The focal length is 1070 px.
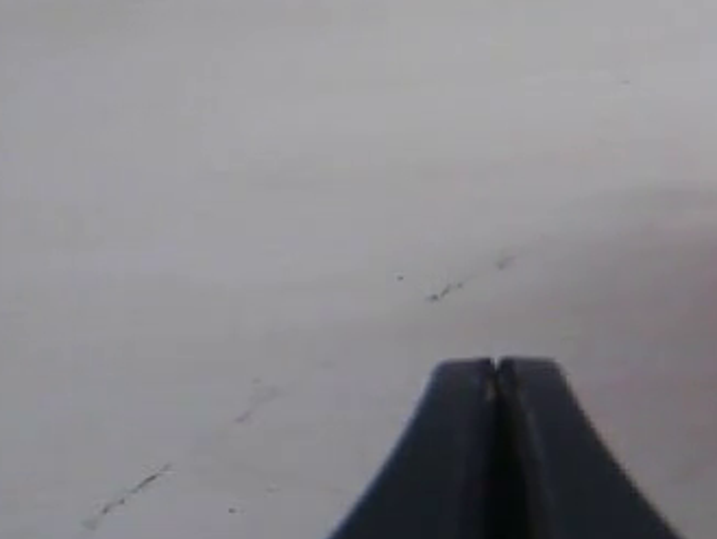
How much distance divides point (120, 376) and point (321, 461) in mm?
83

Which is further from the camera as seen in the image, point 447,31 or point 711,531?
point 447,31

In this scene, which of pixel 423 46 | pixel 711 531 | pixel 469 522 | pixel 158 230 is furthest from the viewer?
pixel 423 46

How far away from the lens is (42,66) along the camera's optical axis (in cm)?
55.3

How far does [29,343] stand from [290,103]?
0.527ft

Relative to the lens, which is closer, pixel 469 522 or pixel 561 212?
pixel 469 522

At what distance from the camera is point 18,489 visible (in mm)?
346

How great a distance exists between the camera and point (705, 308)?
1.144 feet

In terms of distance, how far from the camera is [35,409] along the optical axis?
0.37 metres

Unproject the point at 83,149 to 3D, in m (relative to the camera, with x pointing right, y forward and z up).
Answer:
(-0.120, 0.490, 0.054)

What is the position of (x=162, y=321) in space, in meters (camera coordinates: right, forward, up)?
(-0.068, 0.392, -0.017)

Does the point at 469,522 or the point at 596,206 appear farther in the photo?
the point at 596,206

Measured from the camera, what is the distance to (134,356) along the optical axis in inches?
14.98

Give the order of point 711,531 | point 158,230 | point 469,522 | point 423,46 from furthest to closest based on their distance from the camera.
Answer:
point 423,46, point 158,230, point 711,531, point 469,522

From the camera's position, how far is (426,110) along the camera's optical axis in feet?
1.55

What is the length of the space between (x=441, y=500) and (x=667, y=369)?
0.859 ft

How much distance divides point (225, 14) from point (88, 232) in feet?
0.58

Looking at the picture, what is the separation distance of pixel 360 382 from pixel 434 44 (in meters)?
0.22

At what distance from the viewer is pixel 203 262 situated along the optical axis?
0.41 m

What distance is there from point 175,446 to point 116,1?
330 millimetres

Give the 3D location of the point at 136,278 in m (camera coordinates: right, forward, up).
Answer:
(-0.081, 0.414, -0.002)

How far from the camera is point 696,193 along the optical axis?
395 millimetres

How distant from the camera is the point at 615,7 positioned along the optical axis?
514mm
